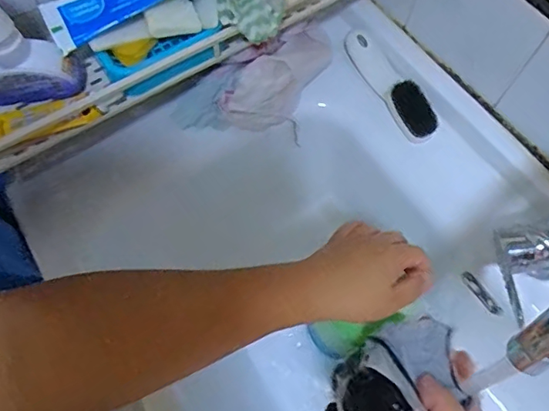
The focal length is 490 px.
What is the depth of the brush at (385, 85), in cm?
59.9
